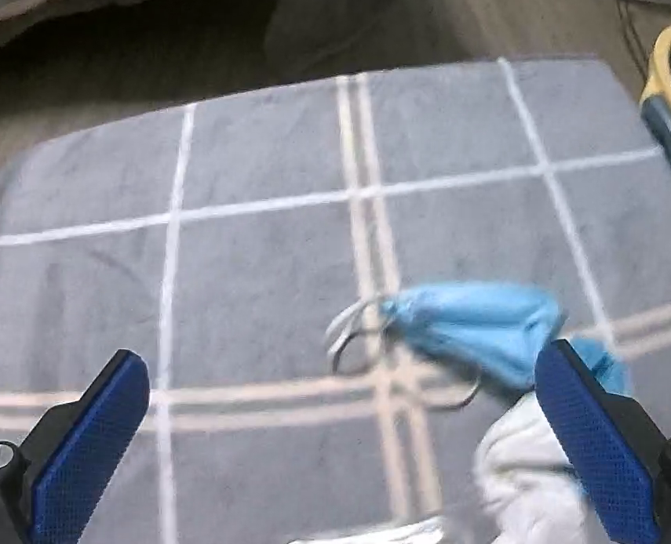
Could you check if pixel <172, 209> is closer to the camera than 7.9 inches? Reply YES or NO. NO
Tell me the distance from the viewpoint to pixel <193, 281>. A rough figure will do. Roughly 28 centimeters.
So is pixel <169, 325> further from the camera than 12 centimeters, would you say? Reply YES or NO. YES
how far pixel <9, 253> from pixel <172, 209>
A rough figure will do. It comes to 13 centimeters.
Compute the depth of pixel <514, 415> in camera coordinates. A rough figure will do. Roughly 21 centimeters.
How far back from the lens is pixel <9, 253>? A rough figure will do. It's 29 centimeters away.
